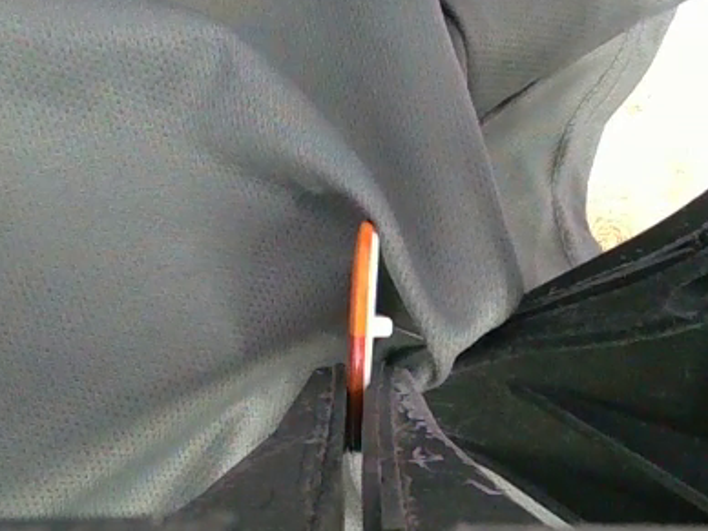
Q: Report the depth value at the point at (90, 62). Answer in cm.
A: About 15.2 centimetres from the camera.
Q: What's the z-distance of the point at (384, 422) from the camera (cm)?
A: The point at (384, 422) sits about 10.9 centimetres away.
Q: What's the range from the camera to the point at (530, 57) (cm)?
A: Approximately 18.7 centimetres.
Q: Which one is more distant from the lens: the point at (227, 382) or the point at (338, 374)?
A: the point at (227, 382)
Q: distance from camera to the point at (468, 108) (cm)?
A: Approximately 15.3 centimetres.
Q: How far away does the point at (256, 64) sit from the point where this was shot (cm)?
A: Approximately 16.2 centimetres.
